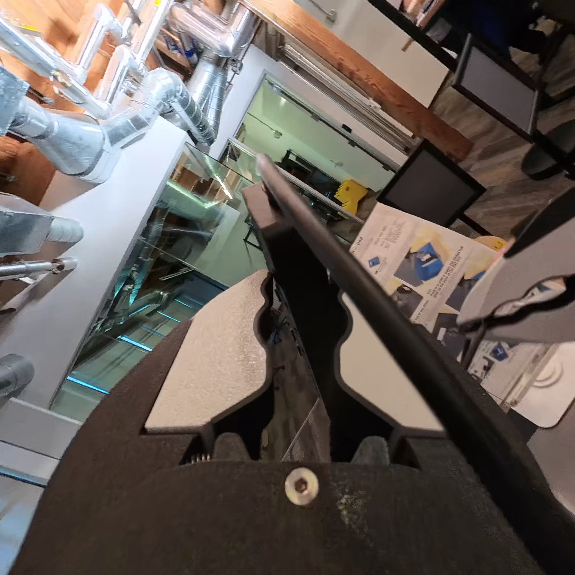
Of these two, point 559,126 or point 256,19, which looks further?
point 256,19

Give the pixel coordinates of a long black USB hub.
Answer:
(289, 231)

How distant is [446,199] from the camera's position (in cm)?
100.5

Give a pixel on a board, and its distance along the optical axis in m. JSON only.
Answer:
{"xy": [423, 263], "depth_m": 0.574}

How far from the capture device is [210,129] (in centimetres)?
306.5

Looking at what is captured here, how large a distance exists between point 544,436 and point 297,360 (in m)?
4.065

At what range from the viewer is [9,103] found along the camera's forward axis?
1.525 metres

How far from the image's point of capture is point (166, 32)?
2.659 metres

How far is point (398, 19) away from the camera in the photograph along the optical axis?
1.517 meters

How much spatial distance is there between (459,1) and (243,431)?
314.1 centimetres

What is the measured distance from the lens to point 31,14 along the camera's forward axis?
2.043 metres

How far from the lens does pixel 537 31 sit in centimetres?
221.8

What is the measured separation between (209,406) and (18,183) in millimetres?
3412

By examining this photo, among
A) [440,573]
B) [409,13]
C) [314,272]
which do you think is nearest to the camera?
[440,573]

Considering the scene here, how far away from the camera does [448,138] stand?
2.719 metres

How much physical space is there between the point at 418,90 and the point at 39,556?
583.4 cm

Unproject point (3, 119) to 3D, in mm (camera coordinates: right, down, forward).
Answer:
(-1433, -848, 1540)

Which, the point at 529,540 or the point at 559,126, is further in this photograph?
the point at 559,126

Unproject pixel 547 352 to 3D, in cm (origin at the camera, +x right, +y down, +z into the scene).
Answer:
(49.1, 12.3, 49.1)
